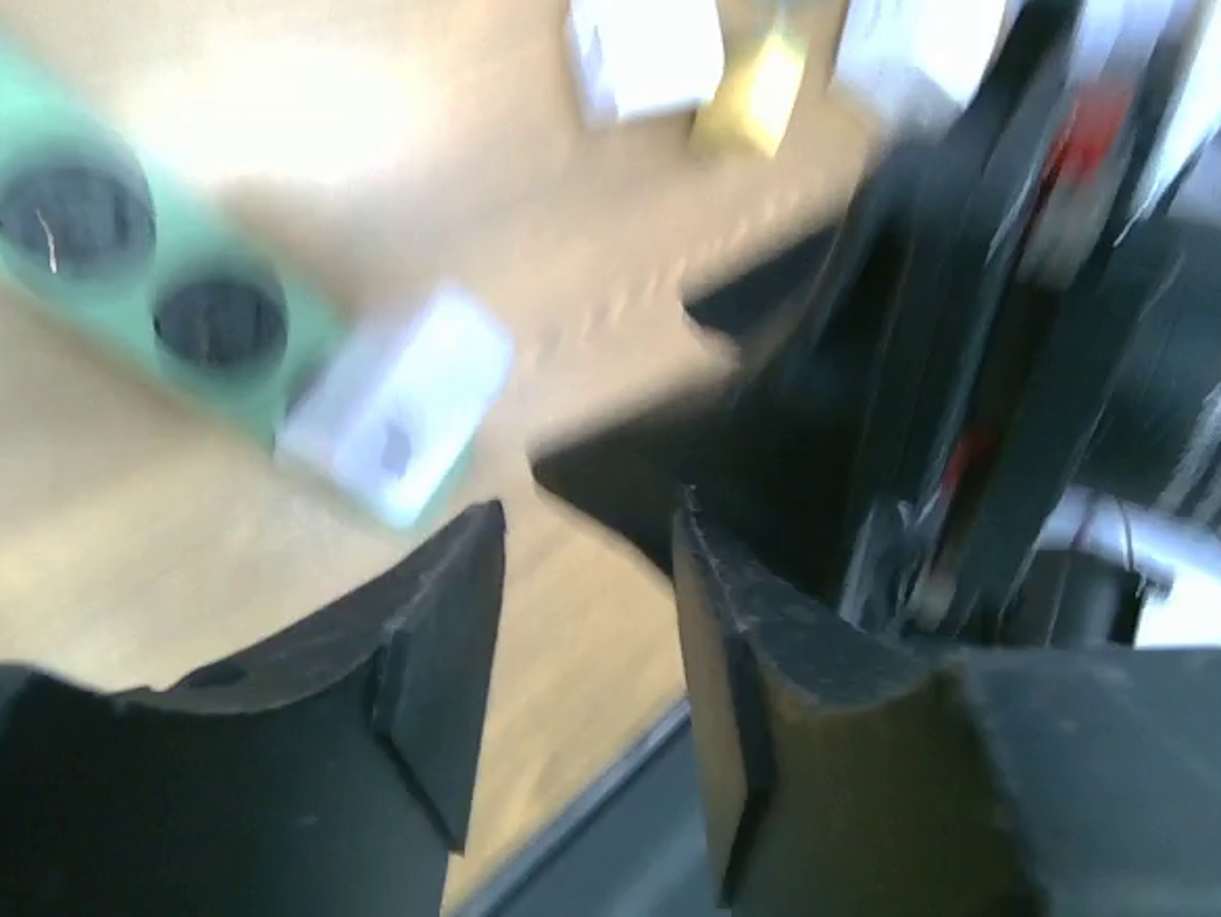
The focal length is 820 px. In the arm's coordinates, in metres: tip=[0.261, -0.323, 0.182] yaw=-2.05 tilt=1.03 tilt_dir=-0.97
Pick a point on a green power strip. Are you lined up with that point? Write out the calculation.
Green power strip: pixel (57, 207)
Spot straight below the gripper: (400, 483)
Error right in the image ≈ -0.072 m
Error up in the image ≈ 0.074 m
Image right, in the arm's axes = (cos(yaw), sin(yaw)) = (cos(-2.05), sin(-2.05)) = (-0.461, -0.887)
Image up, in the arm's axes = (-sin(yaw), cos(yaw)) = (0.887, -0.461)
Move = error right × image right + error up × image up = -0.072 × (-0.461, -0.887) + 0.074 × (0.887, -0.461) = (0.099, 0.030) m
Goal = tip + move = (0.261, -0.323) + (0.099, 0.030) = (0.360, -0.293) m
Length of the move = √(0.099² + 0.030²) = 0.103 m
Lined up (within 0.02 m)? 0.103 ≥ 0.02, so no
